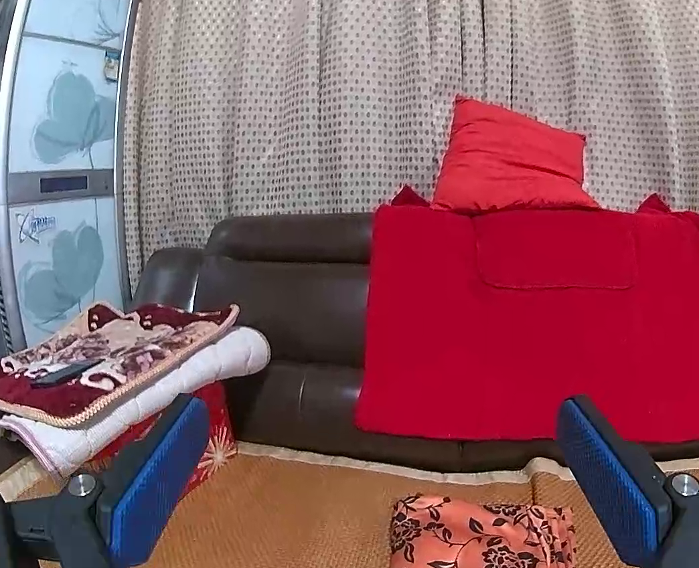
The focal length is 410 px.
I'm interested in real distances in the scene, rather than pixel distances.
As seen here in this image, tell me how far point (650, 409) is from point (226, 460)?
90.2cm

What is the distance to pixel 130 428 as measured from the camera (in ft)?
1.803

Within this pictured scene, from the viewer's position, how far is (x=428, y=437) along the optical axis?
0.787 m

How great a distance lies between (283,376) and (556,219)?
72.4 cm

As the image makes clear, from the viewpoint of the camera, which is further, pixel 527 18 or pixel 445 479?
pixel 527 18

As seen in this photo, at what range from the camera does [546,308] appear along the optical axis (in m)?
0.814

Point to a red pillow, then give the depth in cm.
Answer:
(506, 164), 99.0 cm

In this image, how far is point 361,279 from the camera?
0.945m

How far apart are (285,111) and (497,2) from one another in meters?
0.743

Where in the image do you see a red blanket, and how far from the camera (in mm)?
(543, 328), 802 mm

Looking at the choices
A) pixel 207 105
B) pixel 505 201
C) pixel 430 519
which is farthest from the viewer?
pixel 207 105

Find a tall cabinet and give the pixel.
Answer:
[47, 154]

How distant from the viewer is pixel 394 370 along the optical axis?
841 mm

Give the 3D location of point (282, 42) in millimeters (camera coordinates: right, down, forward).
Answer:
(-219, -748, 1113)

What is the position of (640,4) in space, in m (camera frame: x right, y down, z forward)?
(0.884, -0.876, 0.811)

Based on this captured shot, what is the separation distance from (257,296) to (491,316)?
0.552 m

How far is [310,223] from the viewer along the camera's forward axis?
104.1cm

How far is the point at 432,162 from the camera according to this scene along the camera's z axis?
1.093 metres

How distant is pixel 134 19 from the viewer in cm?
111.4

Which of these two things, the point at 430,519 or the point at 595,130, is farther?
the point at 595,130
